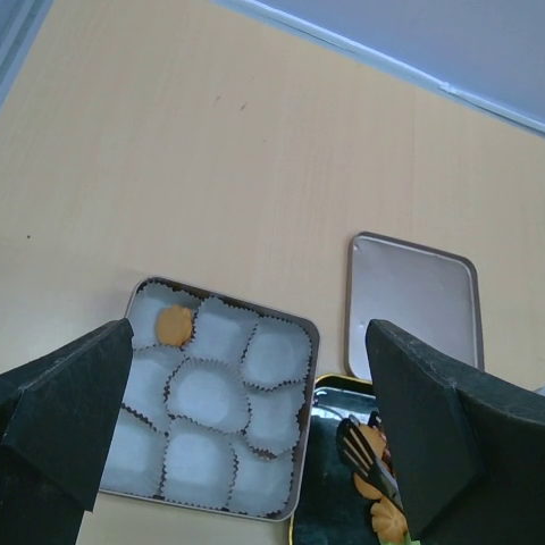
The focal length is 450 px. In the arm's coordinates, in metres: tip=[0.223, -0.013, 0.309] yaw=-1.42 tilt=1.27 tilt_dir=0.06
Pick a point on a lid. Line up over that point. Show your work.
Lid: pixel (408, 284)
Spot straight below the gripper: (169, 403)
Offset right in the picture: about 0.281 m
Offset up in the picture: about 0.151 m
Picture right, in the arm's axes = (cos(yaw), sin(yaw)) = (cos(-1.42), sin(-1.42)) = (0.150, -0.989)
Picture up, in the arm's axes = (-sin(yaw), cos(yaw)) = (0.989, 0.150)
Move = offset right * picture right + offset up * picture up = 0.281 * (0.150, -0.989) + 0.151 * (0.989, 0.150) = (0.191, -0.255) m
New position = tip + move = (0.223, -0.013) + (0.191, -0.255) = (0.414, -0.268) m
Distance to move = sqrt(0.191^2 + (-0.255)^2) = 0.319 m
Lined up to begin with (within 0.02 m)? 0.319 >= 0.02, so no
